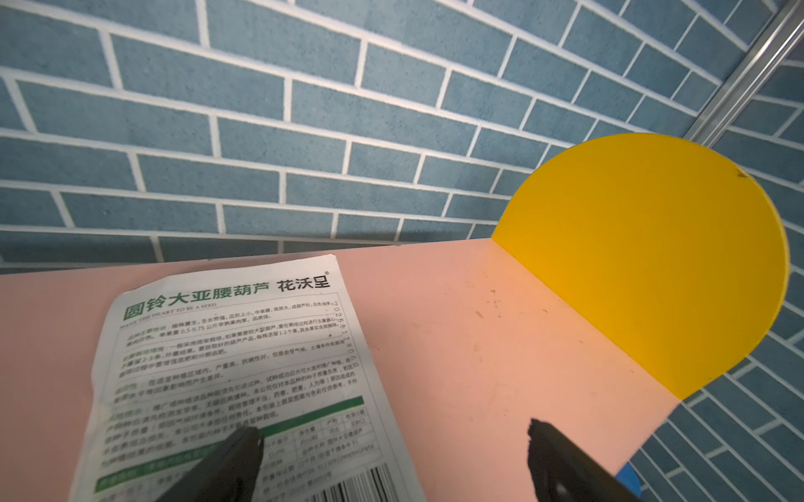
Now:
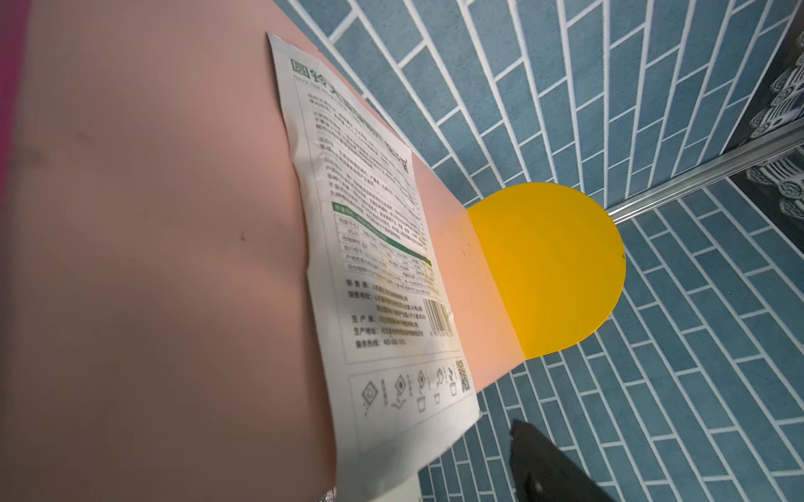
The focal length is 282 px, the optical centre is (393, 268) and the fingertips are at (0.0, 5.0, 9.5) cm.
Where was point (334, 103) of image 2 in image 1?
[168, 317]
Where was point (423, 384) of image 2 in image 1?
out of view
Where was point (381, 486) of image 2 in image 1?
out of view
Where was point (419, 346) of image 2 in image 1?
out of view
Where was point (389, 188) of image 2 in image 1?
[265, 351]
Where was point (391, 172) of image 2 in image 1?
[277, 322]
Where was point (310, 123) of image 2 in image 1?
[113, 377]
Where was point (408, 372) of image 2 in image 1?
out of view
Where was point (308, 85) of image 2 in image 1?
[135, 324]
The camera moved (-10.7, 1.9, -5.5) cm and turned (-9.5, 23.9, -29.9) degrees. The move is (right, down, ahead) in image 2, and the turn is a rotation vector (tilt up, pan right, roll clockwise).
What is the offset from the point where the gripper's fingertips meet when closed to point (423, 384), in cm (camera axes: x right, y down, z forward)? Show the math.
Match in image 1: out of view, so can't triangulate
Depth by eye ≈ 11.3 cm
Right of the camera ≈ 1.2 cm
Down from the camera ≈ 4.3 cm
Offset = (right, down, depth) - fingertips = (1.2, 4.3, 11.3) - (0.0, 5.0, 9.5) = (1.2, -0.7, 1.8) cm
Is that point where the fingertips would close? no
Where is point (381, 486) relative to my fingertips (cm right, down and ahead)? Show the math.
Match in image 1: out of view, so can't triangulate
Depth by eye ≈ 7.7 cm
Right of the camera ≈ -0.3 cm
Down from the camera ≈ 5.6 cm
Offset = (right, down, depth) - fingertips = (-0.3, 5.6, 7.7) - (0.0, 5.0, 9.5) = (-0.3, 0.6, -1.8) cm
Is that point where the fingertips would close? yes
